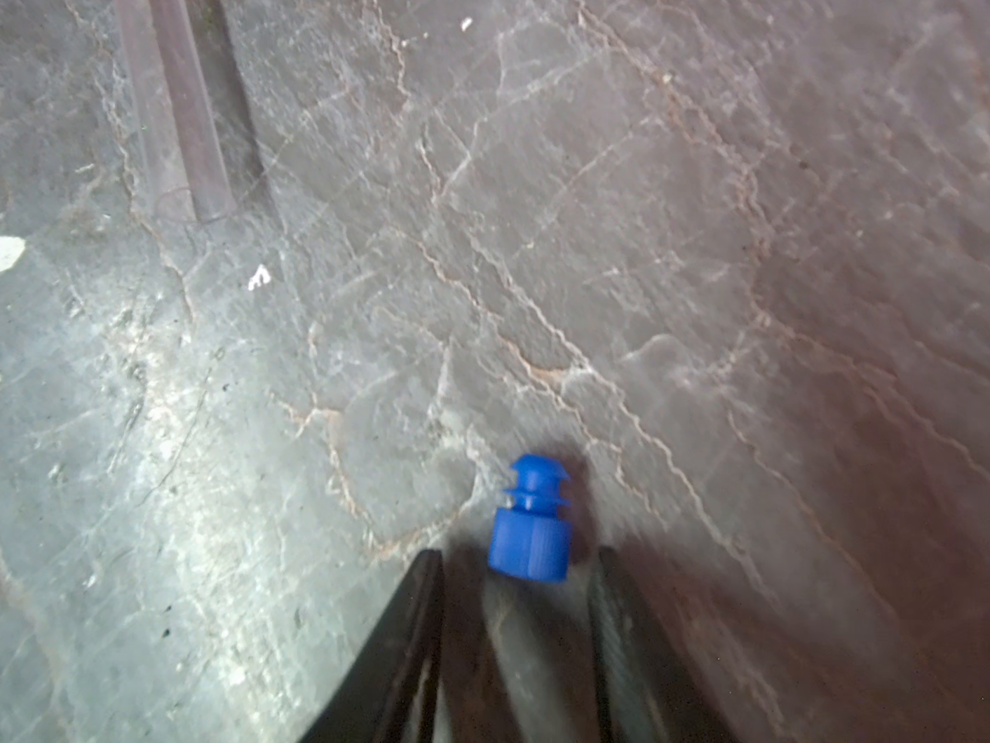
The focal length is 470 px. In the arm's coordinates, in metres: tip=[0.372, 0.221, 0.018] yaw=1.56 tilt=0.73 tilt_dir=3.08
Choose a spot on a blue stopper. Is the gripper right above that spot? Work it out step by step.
Blue stopper: at (529, 528)
Going straight down, the gripper lands at: (513, 578)
Error right in the image ≈ 0.003 m
Error up in the image ≈ 0.011 m
Image right, in the arm's axes = (cos(yaw), sin(yaw)) = (cos(1.56), sin(1.56)) = (0.011, 1.000)
Image up, in the arm's axes = (-sin(yaw), cos(yaw)) = (-1.000, 0.011)
Move = error right × image right + error up × image up = 0.003 × (0.011, 1.000) + 0.011 × (-1.000, 0.011) = (-0.011, 0.003) m
Target = tip + move = (0.372, 0.221) + (-0.011, 0.003) = (0.361, 0.224) m
Length of the move = √((-0.011)² + 0.003²) = 0.011 m
Lined up (within 0.02 m)? 0.011 < 0.02, so yes
